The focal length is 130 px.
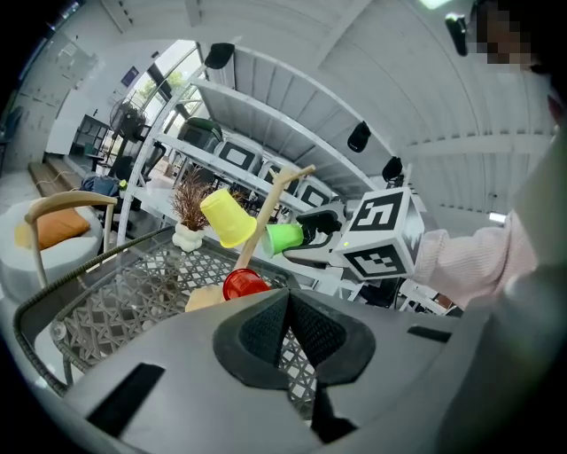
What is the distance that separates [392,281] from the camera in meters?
1.617

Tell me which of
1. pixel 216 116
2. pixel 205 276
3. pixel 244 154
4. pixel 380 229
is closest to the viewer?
pixel 380 229

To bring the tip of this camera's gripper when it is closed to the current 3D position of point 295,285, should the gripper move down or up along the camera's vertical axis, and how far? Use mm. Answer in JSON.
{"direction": "down", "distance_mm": 215}

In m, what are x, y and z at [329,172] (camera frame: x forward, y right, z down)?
(1.135, 0.391, -0.475)

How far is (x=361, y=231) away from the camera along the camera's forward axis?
0.397 ft

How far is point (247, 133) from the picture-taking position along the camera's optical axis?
1073mm

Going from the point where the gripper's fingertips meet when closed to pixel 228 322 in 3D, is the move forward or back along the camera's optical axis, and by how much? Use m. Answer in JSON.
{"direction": "back", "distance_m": 0.053}

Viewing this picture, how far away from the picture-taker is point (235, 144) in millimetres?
778

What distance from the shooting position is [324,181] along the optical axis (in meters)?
1.391

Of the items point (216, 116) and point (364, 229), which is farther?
point (216, 116)

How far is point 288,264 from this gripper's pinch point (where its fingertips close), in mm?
803

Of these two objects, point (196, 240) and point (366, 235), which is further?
point (196, 240)

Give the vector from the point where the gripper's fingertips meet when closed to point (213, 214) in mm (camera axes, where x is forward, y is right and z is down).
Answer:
(62, -109, -68)

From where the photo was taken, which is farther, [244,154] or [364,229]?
[244,154]

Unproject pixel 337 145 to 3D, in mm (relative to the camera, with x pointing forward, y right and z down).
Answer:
(1268, 551, -852)

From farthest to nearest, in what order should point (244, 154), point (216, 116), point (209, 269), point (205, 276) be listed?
point (216, 116)
point (244, 154)
point (209, 269)
point (205, 276)

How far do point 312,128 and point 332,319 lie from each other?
155.2cm

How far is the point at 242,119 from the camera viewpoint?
85.4cm

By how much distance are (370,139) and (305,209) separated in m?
0.883

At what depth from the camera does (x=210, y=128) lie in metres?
0.702

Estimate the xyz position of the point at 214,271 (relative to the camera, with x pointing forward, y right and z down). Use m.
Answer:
(0.399, -0.235, 0.156)

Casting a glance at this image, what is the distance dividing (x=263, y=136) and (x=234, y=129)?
1.120ft

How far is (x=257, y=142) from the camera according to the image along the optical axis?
118.2cm

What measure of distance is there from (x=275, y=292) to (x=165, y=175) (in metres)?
5.677

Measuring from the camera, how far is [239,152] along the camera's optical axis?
2.609ft

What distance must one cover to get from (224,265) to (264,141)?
1.114 m

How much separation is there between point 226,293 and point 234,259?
0.361m
